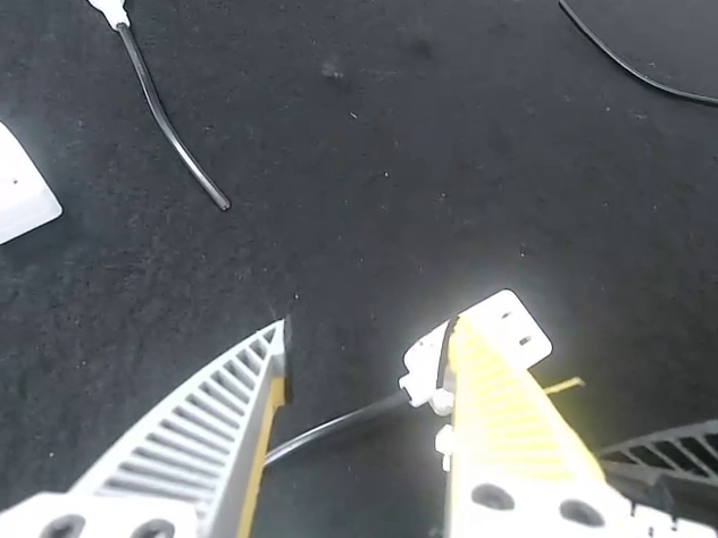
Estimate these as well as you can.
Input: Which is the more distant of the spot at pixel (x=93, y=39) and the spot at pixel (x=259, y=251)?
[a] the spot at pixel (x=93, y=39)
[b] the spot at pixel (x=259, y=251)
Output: a
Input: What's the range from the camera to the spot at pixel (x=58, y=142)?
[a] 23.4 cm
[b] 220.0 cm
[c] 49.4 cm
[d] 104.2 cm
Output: a
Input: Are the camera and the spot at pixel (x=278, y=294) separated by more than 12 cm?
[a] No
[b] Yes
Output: b
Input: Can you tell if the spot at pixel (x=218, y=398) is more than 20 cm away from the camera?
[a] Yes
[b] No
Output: b
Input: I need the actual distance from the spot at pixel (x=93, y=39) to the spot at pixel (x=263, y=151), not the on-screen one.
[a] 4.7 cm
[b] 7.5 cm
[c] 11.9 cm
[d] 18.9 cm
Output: c
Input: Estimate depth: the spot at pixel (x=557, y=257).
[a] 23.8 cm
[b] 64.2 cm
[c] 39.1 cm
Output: a
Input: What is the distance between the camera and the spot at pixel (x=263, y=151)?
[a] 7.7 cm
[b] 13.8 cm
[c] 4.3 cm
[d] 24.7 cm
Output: d
